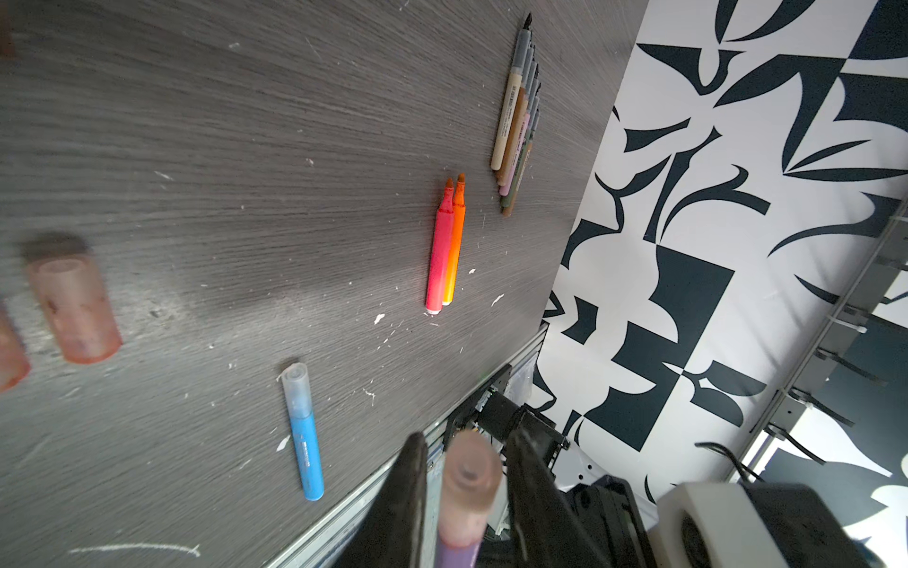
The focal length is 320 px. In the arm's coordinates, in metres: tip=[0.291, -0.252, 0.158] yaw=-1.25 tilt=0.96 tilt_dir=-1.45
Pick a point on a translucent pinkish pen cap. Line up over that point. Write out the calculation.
Translucent pinkish pen cap: pixel (96, 344)
Where the gripper would land: (236, 278)
Error right in the image ≈ -0.052 m
Error up in the image ≈ 0.009 m (measured in the arm's xy plane; from this camera angle, the point appears below the landing spot)
Image right, in the arm's axes = (cos(yaw), sin(yaw)) = (cos(-1.25), sin(-1.25)) = (0.315, -0.949)
Image up, in the arm's axes = (-sin(yaw), cos(yaw)) = (0.949, 0.315)
Move = error right × image right + error up × image up = -0.052 × (0.315, -0.949) + 0.009 × (0.949, 0.315) = (-0.008, 0.052) m
Target = tip + move = (0.291, -0.252) + (-0.008, 0.052) = (0.283, -0.200) m
Distance to move = √((-0.008)² + 0.052²) = 0.053 m
Lined up before the move (within 0.02 m)? 0.053 ≥ 0.02, so no
